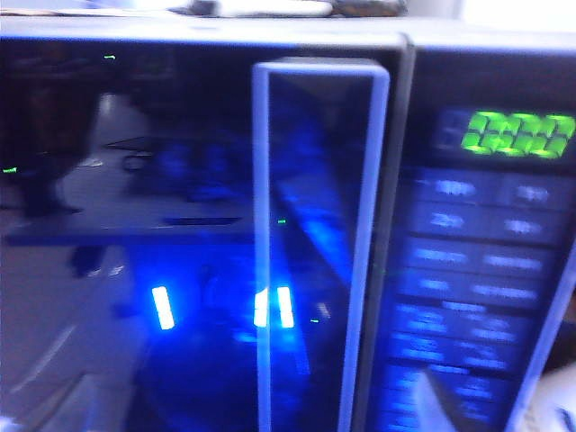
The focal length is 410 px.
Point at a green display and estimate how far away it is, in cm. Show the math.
Position in the image: (513, 135)
Edges: (517, 156), (519, 111)
Apparent size = √((519 − 517)² + (156 − 111)²) = 45 px
Actual size ≈ 1.6 cm
Distance from the camera = focal length × actual size / apparent size = 410 × 1.6 / 45 = 14.6 cm
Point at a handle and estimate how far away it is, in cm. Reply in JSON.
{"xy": [359, 245], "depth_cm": 14.1}
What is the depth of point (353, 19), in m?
0.341
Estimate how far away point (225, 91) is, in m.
0.159
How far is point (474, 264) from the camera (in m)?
0.172
